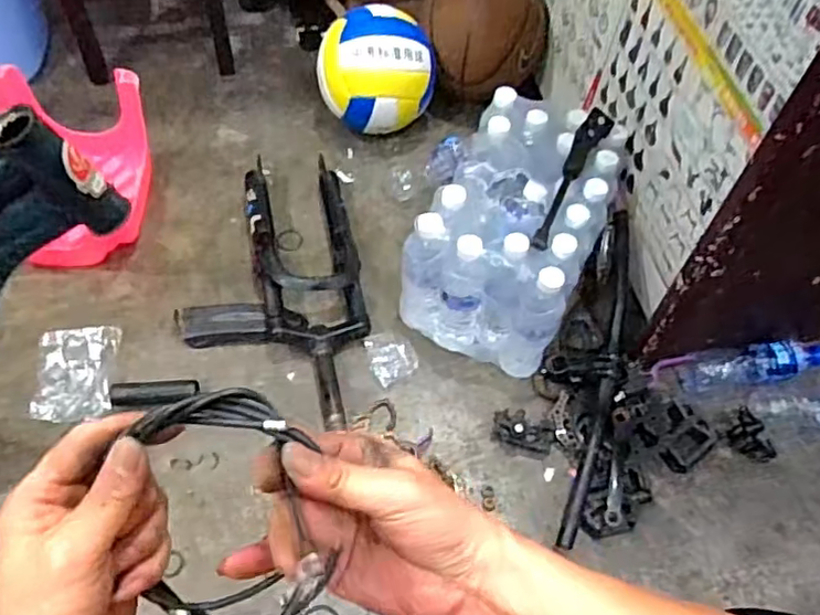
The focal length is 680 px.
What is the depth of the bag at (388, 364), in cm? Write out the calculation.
Edges: (379, 333), (401, 384)
Actual span ≈ 8.4 cm
Span in pixels = √((401 - 379)² + (384 - 333)²) = 56 px
Distance = focal length · actual span / span in pixels = 680 · 8.4 / 56 = 102.0 cm
